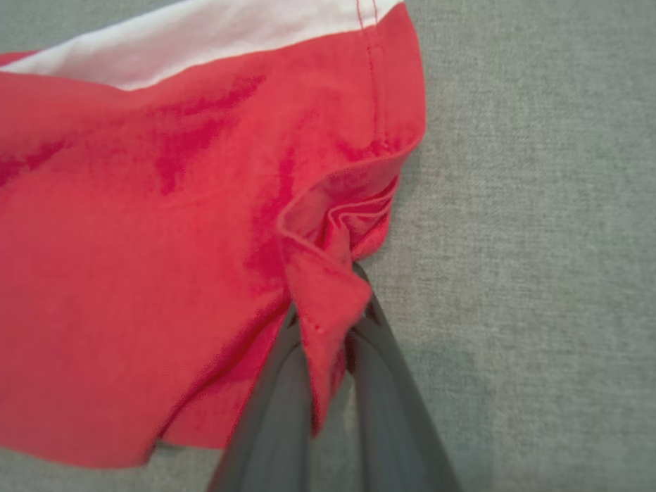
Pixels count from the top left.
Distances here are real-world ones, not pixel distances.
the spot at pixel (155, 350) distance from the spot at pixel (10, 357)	49 millimetres
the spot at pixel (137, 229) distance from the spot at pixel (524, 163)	128 millimetres
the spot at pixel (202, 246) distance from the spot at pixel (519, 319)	97 millimetres
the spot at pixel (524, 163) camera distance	113 millimetres
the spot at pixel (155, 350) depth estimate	101 millimetres
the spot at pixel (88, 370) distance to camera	101 millimetres
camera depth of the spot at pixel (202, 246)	109 millimetres
